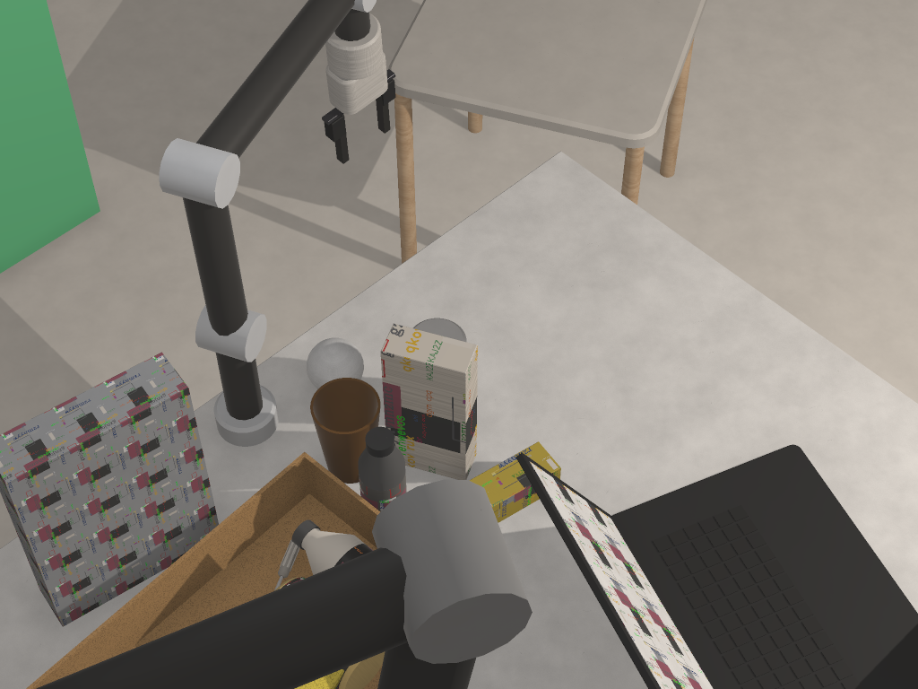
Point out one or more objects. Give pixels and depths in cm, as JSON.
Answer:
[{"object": "bottle", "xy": [381, 469], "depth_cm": 168.7}, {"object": "cup", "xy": [344, 414], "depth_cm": 181.0}]

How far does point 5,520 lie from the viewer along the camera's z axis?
2.571 meters

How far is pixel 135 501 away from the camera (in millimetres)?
1635

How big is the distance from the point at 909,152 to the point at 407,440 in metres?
1.646

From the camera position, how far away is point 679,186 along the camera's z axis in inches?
119.10

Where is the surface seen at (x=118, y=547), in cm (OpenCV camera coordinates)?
(-35.1, 21.0, 167.1)

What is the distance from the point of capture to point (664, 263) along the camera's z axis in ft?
6.635

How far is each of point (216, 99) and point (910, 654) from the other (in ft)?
6.385

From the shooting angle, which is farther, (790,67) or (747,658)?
(790,67)

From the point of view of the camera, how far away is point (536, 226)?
2.062 m

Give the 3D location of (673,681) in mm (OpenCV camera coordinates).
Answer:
(200, 314, 1511)

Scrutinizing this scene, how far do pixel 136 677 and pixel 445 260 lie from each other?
1072mm

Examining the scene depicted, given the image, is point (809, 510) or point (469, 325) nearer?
point (809, 510)

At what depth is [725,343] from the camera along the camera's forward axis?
76.50 inches

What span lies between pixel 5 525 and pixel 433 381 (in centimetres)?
114.2

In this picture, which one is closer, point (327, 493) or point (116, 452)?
point (116, 452)

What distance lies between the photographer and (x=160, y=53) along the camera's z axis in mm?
3258

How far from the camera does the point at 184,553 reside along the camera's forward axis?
68.99 inches
